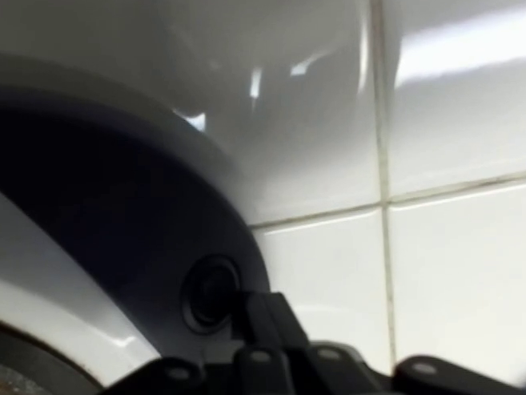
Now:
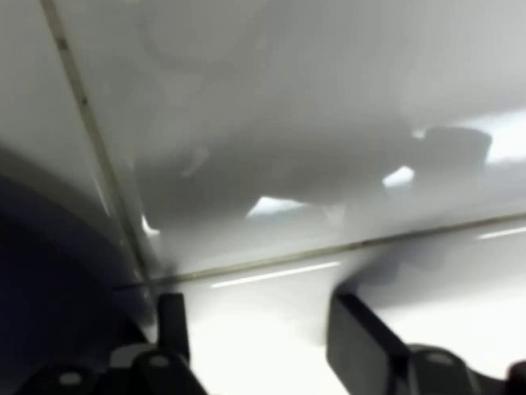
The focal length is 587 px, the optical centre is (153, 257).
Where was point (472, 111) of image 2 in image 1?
[303, 132]
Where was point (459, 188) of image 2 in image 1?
[297, 189]
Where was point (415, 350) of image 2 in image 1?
on the gripper
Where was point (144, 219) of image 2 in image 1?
hidden
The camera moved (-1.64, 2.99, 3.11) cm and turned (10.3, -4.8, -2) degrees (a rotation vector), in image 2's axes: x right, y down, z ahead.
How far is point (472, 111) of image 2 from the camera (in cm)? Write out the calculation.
Same point in image 1: (303, 132)
Lens distortion: small
With the camera's turn undone = (303, 132) rotated by (-10.3, 4.8, 2) degrees = (355, 244)
Shift in y = 244 - 111 = 133 px
Pixels from centre = 244 - 257 = -13 px
Depth = (focal length · move down - pixels from centre · move ahead) / shift = (587 · 2.99 - (-13) · 3.11) / 133 = (1755.13 - (-40.43)) / 133 = 1795.56 / 133 = 13.5 cm
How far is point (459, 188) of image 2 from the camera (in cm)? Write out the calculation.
Same point in image 1: (297, 189)
Lens distortion: small
With the camera's turn undone = (297, 189) rotated by (-10.3, 4.8, 2) degrees = (350, 301)
Shift in y = 301 - 188 = 113 px
Pixels from centre = 301 - 257 = 44 px
Depth = (focal length · move down - pixels from centre · move ahead) / shift = (587 · 2.99 - 44 · 3.11) / 113 = (1755.13 - 136.84) / 113 = 1618.29 / 113 = 14.3 cm
